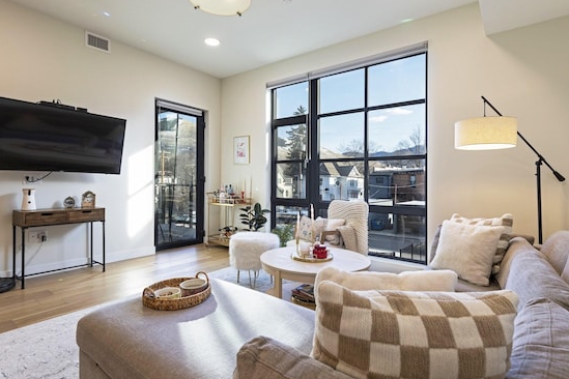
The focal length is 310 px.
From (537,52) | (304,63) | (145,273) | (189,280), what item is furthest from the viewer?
(304,63)

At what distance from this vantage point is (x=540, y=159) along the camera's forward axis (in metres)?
2.74

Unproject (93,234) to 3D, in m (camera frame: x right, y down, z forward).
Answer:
(-2.48, 0.58, 4.03)

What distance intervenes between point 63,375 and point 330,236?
8.01 feet

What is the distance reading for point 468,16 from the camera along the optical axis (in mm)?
3283

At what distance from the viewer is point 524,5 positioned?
2.63 metres

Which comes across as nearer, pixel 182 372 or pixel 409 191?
pixel 182 372

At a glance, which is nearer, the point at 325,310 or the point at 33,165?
the point at 325,310

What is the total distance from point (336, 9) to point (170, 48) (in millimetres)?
2372

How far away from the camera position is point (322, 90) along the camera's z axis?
4.55 meters

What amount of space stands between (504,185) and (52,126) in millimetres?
4748

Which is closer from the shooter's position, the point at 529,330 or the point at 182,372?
the point at 529,330

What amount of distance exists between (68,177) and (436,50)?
4.54 metres

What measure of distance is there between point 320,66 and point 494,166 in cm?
249

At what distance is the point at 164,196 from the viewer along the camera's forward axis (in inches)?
195

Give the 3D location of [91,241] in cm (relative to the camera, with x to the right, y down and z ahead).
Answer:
(-245, 66, 394)

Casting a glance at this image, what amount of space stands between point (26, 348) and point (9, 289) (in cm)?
144

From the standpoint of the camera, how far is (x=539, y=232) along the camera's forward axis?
2740mm

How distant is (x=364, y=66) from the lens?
4086 millimetres

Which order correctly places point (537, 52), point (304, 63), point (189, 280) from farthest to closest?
point (304, 63) > point (537, 52) > point (189, 280)

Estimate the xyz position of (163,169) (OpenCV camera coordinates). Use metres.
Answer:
(-1.92, -0.32, 4.91)

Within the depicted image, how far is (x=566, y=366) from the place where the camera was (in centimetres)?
67

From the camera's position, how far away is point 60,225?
3612 mm
